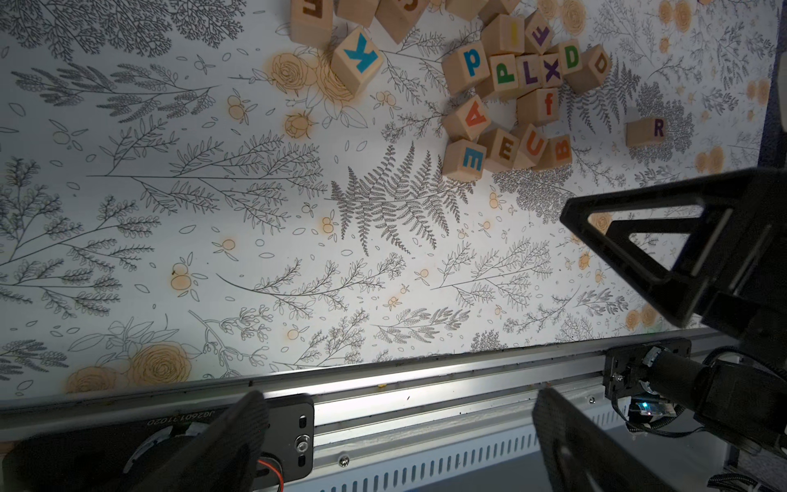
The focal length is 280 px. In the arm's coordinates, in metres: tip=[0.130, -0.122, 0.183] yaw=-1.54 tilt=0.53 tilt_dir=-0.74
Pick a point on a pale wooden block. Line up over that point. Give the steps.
Pale wooden block: pixel (463, 162)
Spot straight below the gripper: (326, 285)
Error right in the picture ≈ 0.123 m
Error up in the picture ≈ 0.105 m
Picture right, in the arm's axes = (cos(yaw), sin(yaw)) = (cos(-1.54), sin(-1.54)) = (0.031, -1.000)
Picture up, in the arm's axes = (-sin(yaw), cos(yaw)) = (1.000, 0.031)
Move = error right * picture right + error up * picture up = 0.123 * (0.031, -1.000) + 0.105 * (1.000, 0.031) = (0.109, -0.120) m
Goal = tip + move = (0.130, -0.122) + (0.109, -0.120) = (0.239, -0.242) m
Length of the move = sqrt(0.109^2 + (-0.120)^2) = 0.162 m
Lined up before moving (within 0.02 m)? 0.162 >= 0.02, so no
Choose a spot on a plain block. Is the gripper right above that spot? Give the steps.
Plain block: pixel (586, 79)
Spot straight below the gripper: (326, 285)
Error right in the picture ≈ 0.291 m
Error up in the picture ≈ 0.203 m
Picture right, in the arm's axes = (cos(yaw), sin(yaw)) = (cos(-1.54), sin(-1.54)) = (0.031, -1.000)
Picture up, in the arm's axes = (-sin(yaw), cos(yaw)) = (1.000, 0.031)
Move = error right * picture right + error up * picture up = 0.291 * (0.031, -1.000) + 0.203 * (1.000, 0.031) = (0.212, -0.285) m
Goal = tip + move = (0.130, -0.122) + (0.212, -0.285) = (0.342, -0.407) m
Length of the move = sqrt(0.212^2 + (-0.285)^2) = 0.355 m
Lined up (within 0.02 m)? 0.355 >= 0.02, so no
